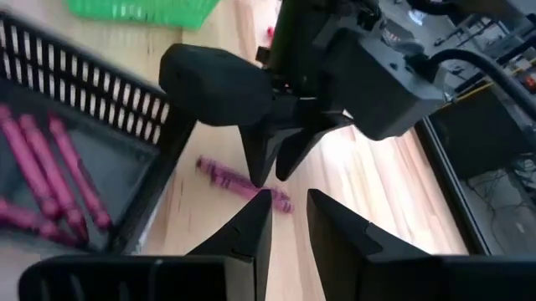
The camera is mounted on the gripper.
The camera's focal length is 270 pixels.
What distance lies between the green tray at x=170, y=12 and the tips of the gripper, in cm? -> 25.9
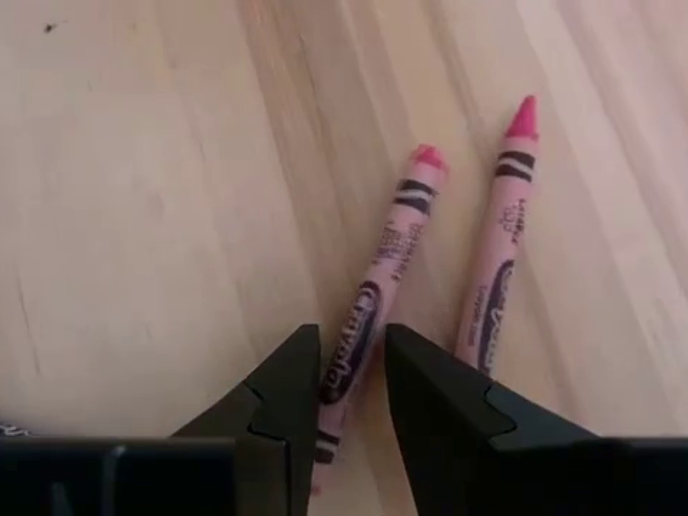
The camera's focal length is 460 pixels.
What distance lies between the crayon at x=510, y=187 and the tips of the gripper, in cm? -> 5.3
